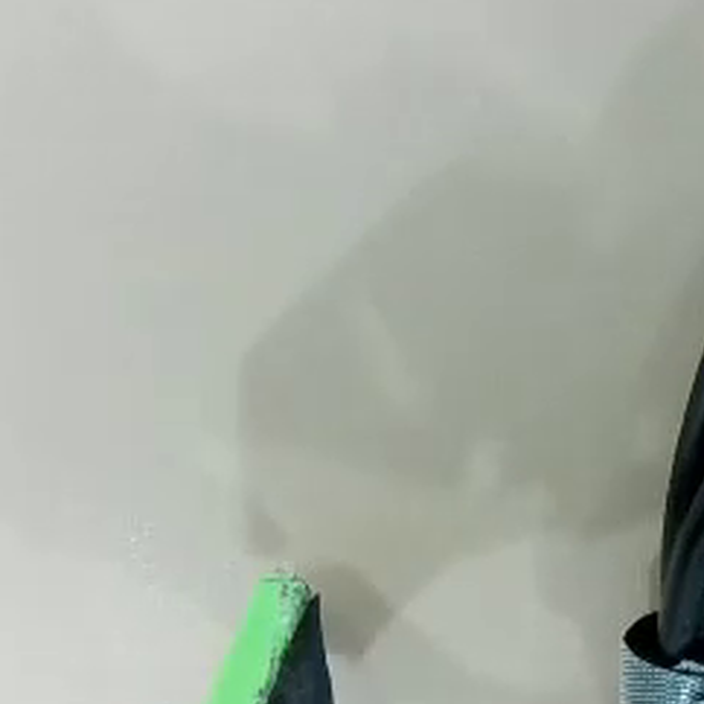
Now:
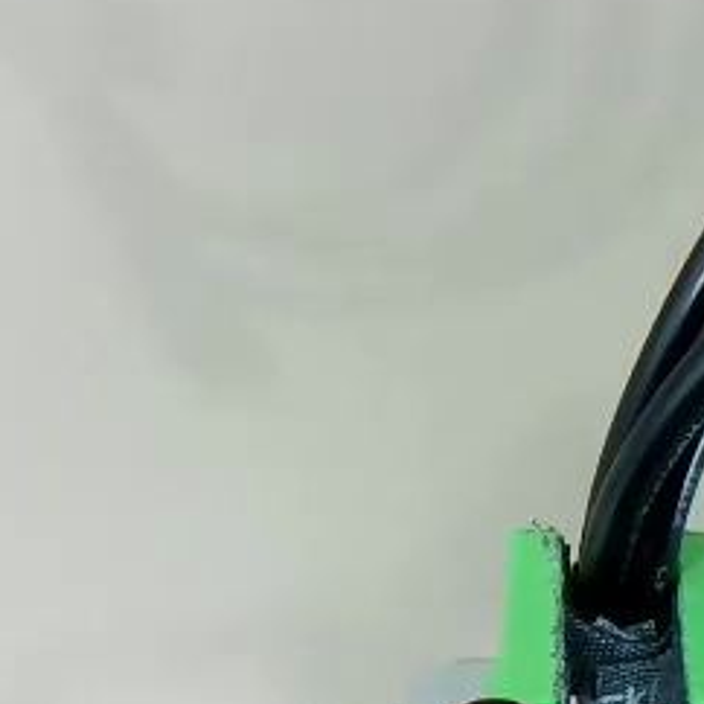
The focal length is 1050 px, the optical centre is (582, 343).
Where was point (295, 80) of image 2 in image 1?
[41, 57]
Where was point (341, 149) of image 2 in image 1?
[99, 200]
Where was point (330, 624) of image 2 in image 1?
out of view
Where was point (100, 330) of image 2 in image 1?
out of view
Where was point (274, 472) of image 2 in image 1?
out of view
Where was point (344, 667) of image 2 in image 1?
out of view
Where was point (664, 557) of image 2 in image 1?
on the gripper
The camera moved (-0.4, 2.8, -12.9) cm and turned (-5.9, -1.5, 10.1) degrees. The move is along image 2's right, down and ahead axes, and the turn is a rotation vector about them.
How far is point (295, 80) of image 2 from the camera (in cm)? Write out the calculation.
Match in image 1: (41, 57)
Lens distortion: too large to triangulate
Estimated depth ≈ 25.2 cm
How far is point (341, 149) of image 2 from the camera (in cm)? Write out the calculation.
Match in image 1: (99, 200)
Lens distortion: too large to triangulate
Estimated depth ≈ 26.0 cm
